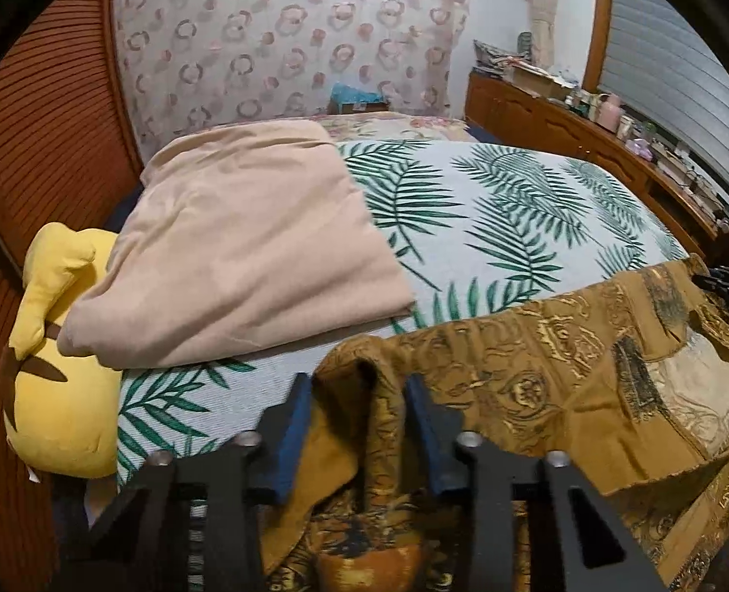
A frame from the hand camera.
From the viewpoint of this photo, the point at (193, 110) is 1.39 m away.
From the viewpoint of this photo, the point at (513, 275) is 0.17 m away.
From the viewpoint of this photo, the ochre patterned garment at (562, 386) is 0.12 m away.
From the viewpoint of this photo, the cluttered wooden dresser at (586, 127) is 1.04 m away.
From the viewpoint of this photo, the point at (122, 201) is 0.66 m away.
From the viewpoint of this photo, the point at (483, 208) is 0.22 m away.
